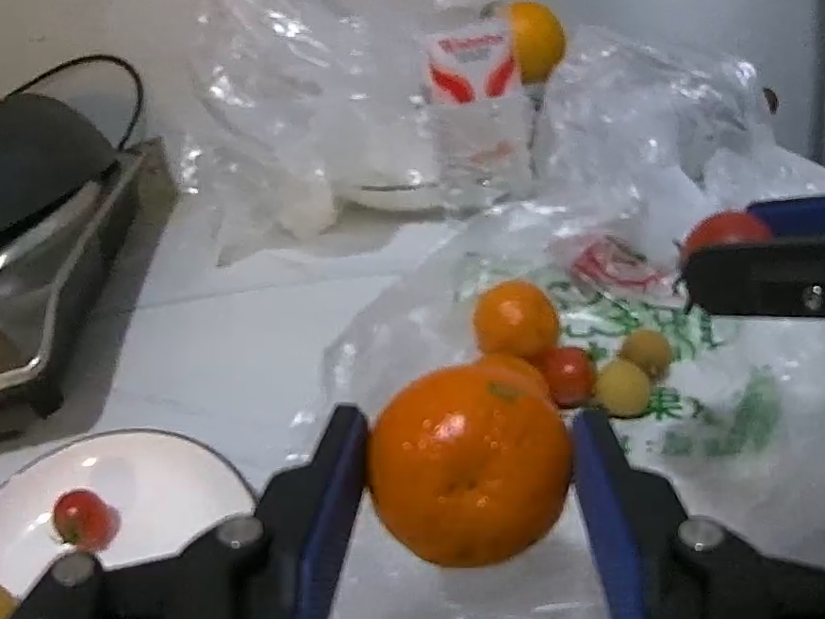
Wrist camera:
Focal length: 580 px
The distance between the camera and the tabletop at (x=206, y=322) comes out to 0.374 m.
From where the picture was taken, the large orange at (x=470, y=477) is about 0.103 m away.
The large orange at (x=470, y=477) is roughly 0.041 m across.
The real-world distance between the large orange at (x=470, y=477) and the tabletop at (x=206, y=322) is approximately 0.326 m.
